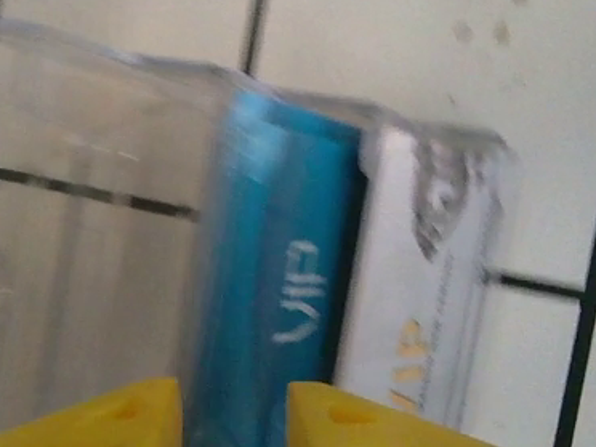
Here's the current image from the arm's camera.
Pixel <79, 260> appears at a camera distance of 20.3 cm.
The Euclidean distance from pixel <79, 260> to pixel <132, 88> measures 5.9 cm.
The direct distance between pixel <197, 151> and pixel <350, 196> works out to 7.2 cm.
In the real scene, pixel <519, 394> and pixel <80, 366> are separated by 13.1 cm, point to point.
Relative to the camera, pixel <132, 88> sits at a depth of 19.6 cm.
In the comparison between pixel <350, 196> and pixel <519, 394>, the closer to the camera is pixel <350, 196>.
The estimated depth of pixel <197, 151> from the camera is 19.1 cm.
